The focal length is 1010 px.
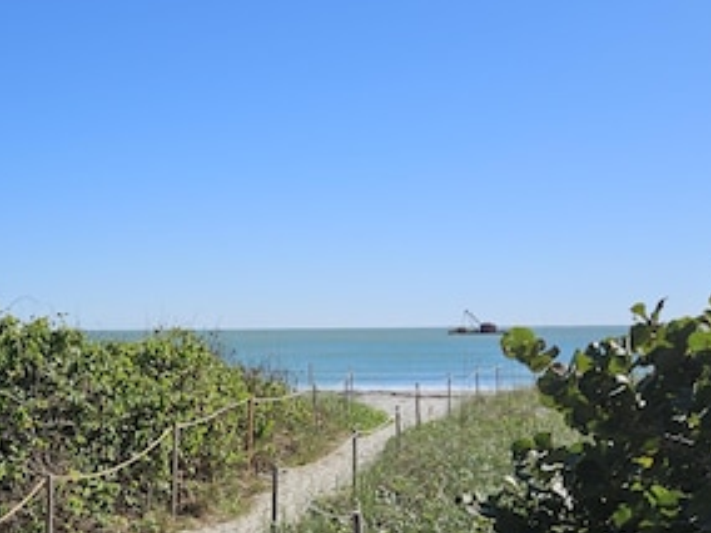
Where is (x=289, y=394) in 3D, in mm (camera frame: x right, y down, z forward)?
(-1454, 2793, 21856)

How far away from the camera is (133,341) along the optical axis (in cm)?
1603

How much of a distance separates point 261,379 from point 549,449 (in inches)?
681

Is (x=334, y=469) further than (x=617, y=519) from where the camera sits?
Yes

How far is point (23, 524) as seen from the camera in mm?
10160

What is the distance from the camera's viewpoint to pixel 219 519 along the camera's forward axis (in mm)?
13408

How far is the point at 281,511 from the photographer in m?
13.0

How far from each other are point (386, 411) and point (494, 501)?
88.3ft

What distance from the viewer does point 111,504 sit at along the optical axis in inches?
464

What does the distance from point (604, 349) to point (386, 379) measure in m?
58.2

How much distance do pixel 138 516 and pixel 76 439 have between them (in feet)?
4.36

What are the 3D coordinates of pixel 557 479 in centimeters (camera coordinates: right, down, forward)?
(89, 97, 468)

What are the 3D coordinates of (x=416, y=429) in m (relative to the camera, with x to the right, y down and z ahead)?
(1.20, 3.32, 20.68)

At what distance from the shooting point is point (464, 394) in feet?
119

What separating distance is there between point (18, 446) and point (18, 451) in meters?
0.14

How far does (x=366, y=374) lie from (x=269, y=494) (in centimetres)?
5355

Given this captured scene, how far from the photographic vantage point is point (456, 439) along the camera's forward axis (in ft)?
56.1

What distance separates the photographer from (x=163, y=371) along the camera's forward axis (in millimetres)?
14906

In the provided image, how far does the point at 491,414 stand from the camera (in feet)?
75.7

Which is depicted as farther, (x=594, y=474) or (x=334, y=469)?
(x=334, y=469)
